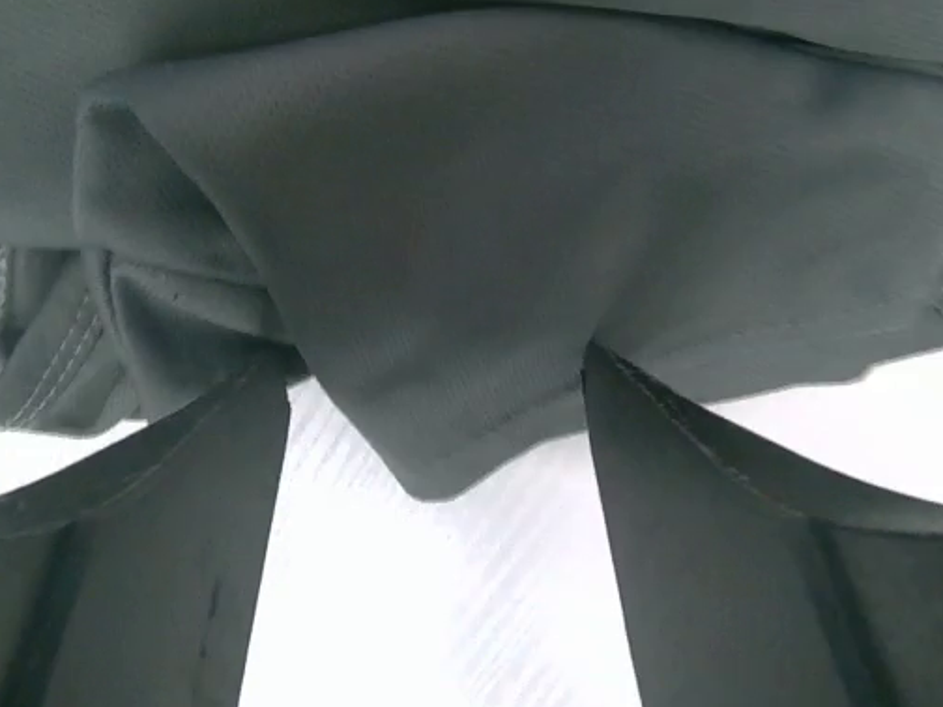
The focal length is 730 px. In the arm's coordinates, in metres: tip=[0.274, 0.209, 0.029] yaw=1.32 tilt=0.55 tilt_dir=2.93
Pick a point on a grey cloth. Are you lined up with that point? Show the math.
Grey cloth: pixel (459, 251)
Going straight down, the gripper lands at: (435, 365)
Offset right in the image ≈ 0.005 m
Offset up in the image ≈ 0.028 m
Image right, in the arm's axes = (cos(yaw), sin(yaw)) = (cos(1.32), sin(1.32)) = (0.248, 0.969)
Image up, in the arm's axes = (-sin(yaw), cos(yaw)) = (-0.969, 0.248)
Move = offset right · image right + offset up · image up = 0.005 · (0.248, 0.969) + 0.028 · (-0.969, 0.248) = (-0.026, 0.012) m
Target = tip + move = (0.274, 0.209) + (-0.026, 0.012) = (0.248, 0.221) m
Distance to move = √((-0.026)² + 0.012²) = 0.029 m
Lined up (within 0.02 m)? 0.029 ≥ 0.02, so no
